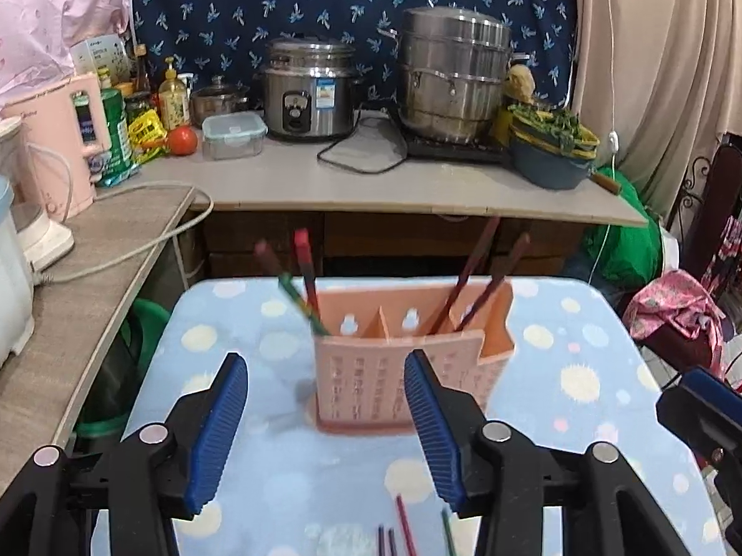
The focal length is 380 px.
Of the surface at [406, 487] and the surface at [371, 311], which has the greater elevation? surface at [371, 311]
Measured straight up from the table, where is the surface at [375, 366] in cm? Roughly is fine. 11
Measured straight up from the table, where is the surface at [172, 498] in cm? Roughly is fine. 28
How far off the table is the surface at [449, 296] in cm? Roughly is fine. 14
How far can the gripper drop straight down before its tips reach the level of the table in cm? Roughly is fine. 25
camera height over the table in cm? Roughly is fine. 36
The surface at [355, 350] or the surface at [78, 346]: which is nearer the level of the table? surface at [78, 346]
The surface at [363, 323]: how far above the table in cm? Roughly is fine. 10
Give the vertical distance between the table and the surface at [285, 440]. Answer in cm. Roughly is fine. 0
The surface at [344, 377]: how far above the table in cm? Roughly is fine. 9
